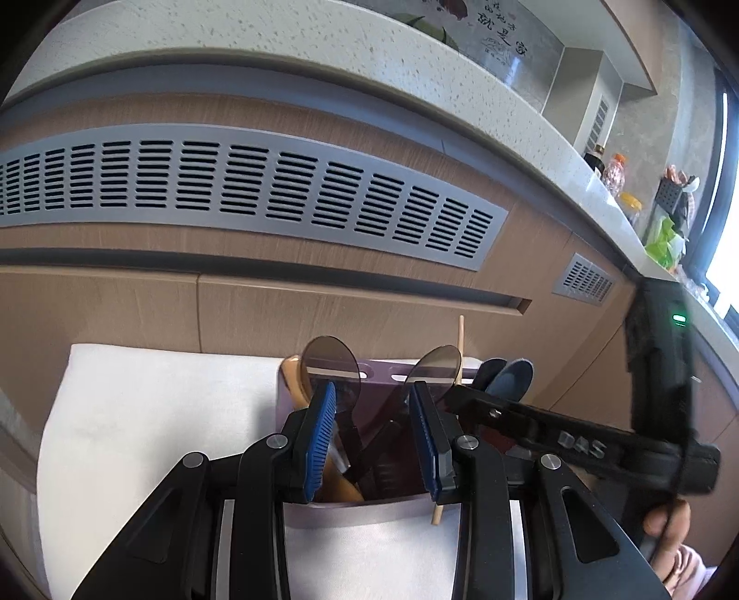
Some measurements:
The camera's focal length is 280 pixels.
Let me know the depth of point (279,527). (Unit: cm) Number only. 4.9
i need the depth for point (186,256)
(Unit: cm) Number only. 20.4
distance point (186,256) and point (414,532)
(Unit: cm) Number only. 30.7
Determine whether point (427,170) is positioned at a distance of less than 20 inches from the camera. Yep
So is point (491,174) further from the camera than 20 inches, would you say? Nope
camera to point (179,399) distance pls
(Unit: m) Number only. 0.208
